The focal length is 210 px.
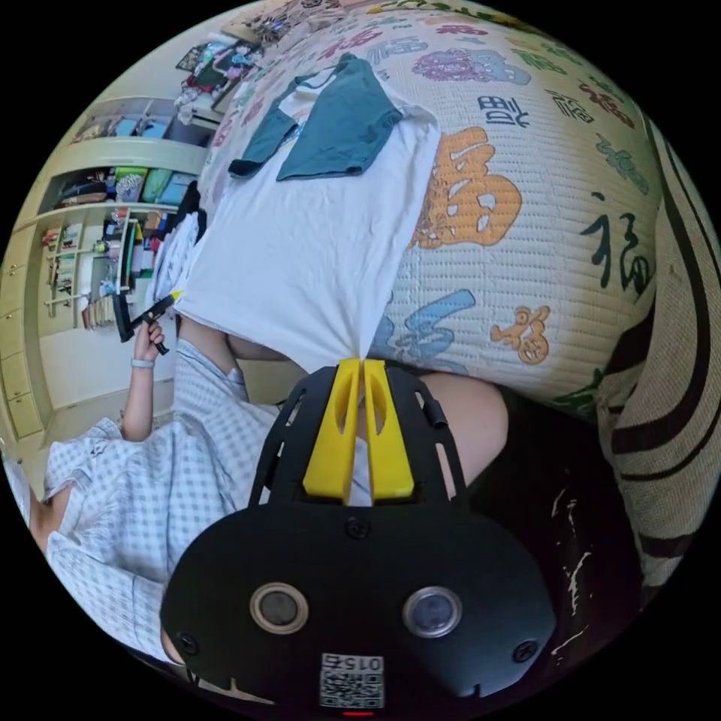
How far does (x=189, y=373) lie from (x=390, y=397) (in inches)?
18.60

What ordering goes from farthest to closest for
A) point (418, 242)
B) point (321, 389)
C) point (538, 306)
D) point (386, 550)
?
point (418, 242)
point (538, 306)
point (321, 389)
point (386, 550)

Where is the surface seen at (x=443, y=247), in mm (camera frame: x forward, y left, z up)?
(164, -73, 107)

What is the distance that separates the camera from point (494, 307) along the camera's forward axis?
15.2 centimetres

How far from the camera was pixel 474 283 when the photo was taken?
6.19 inches

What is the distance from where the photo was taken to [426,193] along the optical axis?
6.25 inches

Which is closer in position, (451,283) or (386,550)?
(386,550)

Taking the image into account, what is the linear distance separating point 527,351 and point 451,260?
103mm

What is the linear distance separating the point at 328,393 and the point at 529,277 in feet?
0.588

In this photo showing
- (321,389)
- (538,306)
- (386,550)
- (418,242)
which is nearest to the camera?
(386,550)

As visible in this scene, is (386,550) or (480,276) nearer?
(386,550)

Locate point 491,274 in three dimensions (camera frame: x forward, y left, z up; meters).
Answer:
(0.148, -0.109, 0.077)

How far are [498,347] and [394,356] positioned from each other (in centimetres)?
11.3

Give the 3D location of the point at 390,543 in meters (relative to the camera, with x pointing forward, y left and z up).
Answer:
(0.041, -0.007, -0.044)

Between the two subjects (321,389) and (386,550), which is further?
(321,389)

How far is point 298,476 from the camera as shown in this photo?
0.061 meters

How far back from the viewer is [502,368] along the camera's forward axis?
16.7cm

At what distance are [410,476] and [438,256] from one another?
18.0 cm

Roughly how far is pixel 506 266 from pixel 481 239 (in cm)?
3.1

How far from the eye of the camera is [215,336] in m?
0.432

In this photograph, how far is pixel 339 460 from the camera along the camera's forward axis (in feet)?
0.220

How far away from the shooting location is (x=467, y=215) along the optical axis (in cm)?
14.6

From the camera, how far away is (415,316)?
19.2 cm
